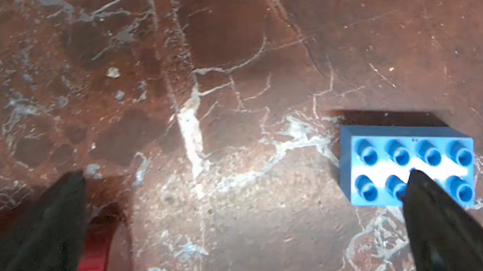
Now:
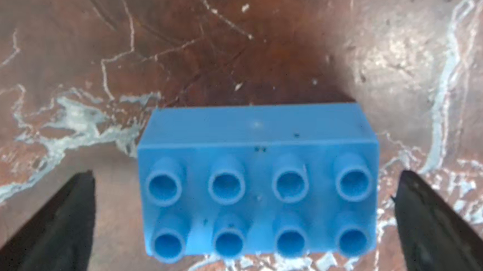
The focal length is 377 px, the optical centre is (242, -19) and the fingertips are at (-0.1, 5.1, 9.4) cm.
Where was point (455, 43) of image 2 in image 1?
out of view
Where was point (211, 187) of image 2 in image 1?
[394, 156]
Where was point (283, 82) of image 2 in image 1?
[410, 113]
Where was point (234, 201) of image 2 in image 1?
[406, 165]
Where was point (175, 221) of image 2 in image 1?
[373, 177]
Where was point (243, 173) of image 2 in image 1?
[410, 149]
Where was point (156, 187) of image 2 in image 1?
[363, 155]
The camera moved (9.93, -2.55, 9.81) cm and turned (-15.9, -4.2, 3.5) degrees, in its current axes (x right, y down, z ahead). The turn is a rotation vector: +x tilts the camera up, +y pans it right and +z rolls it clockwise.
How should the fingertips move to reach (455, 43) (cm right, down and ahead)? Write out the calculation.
Match in image 1: out of view, so can't triangulate
Depth by eye: about 11.2 cm
Right of the camera = (x - centre x) * depth / focal length = (455 - 242) * 11.2 / 377 = 6.3 cm
Down from the camera = (y - centre y) * depth / focal length = (43 - (-19)) * 11.2 / 377 = 1.8 cm
From the fingertips = (right, down, depth) - fingertips = (6.3, 1.8, 11.2) - (-0.1, 5.1, 9.4) = (6.4, -3.3, 1.8) cm
Between the fingers? no
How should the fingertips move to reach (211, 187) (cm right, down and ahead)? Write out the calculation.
Match in image 1: (394, 156)
Lens distortion: small
With the camera's turn undone = (394, 156) rotated by (15.9, 4.2, -3.5) degrees = (420, 35)
Shift in x = 420 - 211 = 209 px
Pixels from centre = 420 - 242 = 178 px
Depth = (focal length * move right - pixels from centre * move ahead) / shift = (377 * 9.93 - 178 * 9.81) / 209 = (3743.61 - 1746.18) / 209 = 1997.43 / 209 = 9.6 cm
Right of the camera: about -0.8 cm
Down from the camera: about 4.9 cm
From the fingertips = (right, down, depth) - fingertips = (-0.8, 4.9, 9.6) - (-0.1, 5.1, 9.4) = (-0.7, -0.2, 0.2) cm
Between the fingers? yes
